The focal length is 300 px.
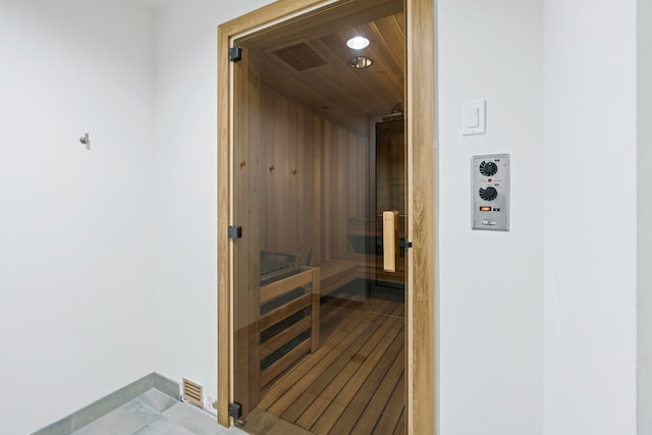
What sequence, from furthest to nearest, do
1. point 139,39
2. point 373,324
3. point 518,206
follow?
1. point 139,39
2. point 373,324
3. point 518,206

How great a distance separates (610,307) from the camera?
0.44m

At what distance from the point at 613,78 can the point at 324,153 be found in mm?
1291

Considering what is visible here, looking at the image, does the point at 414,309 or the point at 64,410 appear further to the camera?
the point at 64,410

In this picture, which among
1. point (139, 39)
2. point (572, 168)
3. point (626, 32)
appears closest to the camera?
point (626, 32)

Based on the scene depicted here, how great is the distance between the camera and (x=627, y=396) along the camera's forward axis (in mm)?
376

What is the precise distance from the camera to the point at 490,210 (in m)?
1.08

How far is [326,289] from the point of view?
1.70 meters

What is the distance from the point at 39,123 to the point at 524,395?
2447mm

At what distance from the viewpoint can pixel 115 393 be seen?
1835mm

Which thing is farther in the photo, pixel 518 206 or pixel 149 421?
pixel 149 421

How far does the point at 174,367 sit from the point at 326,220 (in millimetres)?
1411

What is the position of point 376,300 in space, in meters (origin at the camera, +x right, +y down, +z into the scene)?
(0.25, 0.41, 1.49)

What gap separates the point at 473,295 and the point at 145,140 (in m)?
2.12

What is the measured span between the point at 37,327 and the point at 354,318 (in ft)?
5.33

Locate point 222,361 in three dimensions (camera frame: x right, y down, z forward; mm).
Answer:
(-594, 825, 1727)

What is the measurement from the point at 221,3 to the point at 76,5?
79cm

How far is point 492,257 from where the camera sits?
1.08m

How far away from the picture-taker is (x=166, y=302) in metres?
2.01

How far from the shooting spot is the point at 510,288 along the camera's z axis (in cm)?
105

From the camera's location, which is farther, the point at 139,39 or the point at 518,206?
the point at 139,39

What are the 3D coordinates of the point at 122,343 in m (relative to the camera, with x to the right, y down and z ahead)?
(-1.28, 0.80, 1.90)

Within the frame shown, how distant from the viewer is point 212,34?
5.77 feet
